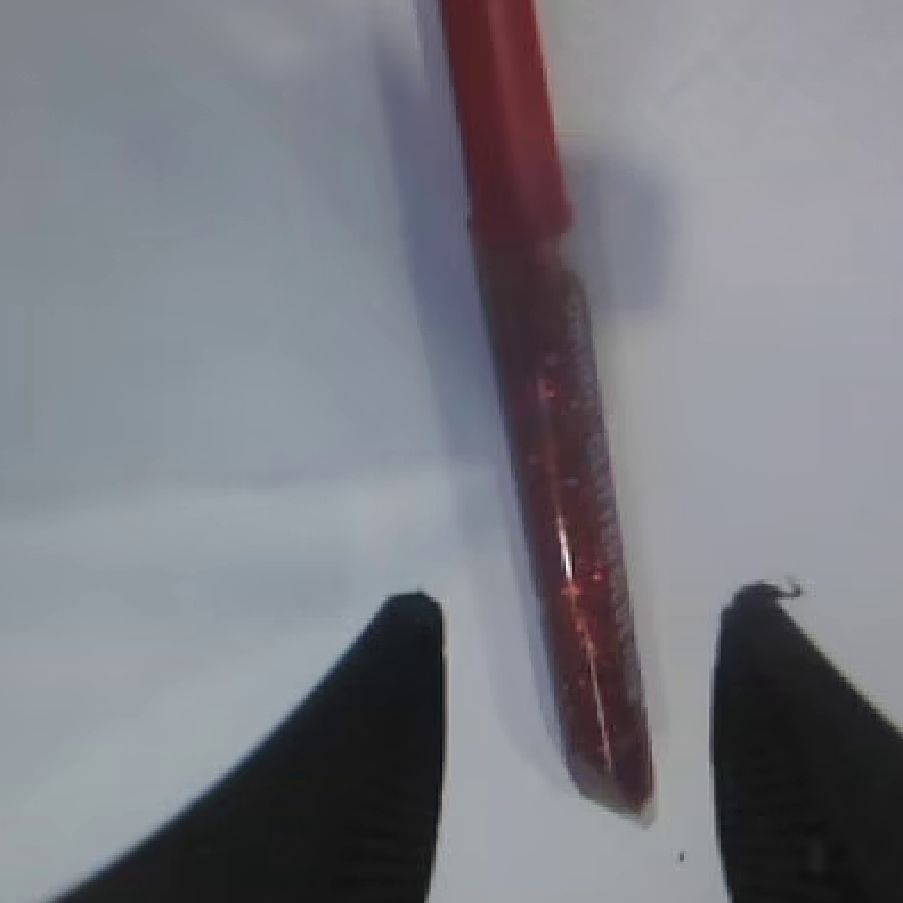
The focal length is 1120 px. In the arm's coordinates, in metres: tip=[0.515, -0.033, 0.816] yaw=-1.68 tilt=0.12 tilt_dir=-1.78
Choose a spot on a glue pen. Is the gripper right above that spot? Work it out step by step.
Glue pen: pixel (550, 461)
Where the gripper would land: (542, 493)
Gap right in the image ≈ 0.001 m
Gap up in the image ≈ 0.005 m
Image right, in the arm's axes = (cos(yaw), sin(yaw)) = (cos(-1.68), sin(-1.68)) = (-0.109, -0.994)
Image up, in the arm's axes = (-sin(yaw), cos(yaw)) = (0.994, -0.109)
Move = gap right · image right + gap up · image up = 0.001 · (-0.109, -0.994) + 0.005 · (0.994, -0.109) = (0.005, -0.002) m
Target = tip + move = (0.515, -0.033) + (0.005, -0.002) = (0.520, -0.035) m
Distance to move = √(0.005² + (-0.002)²) = 0.005 m
Lined up (within 0.02 m)? 0.005 < 0.02, so yes
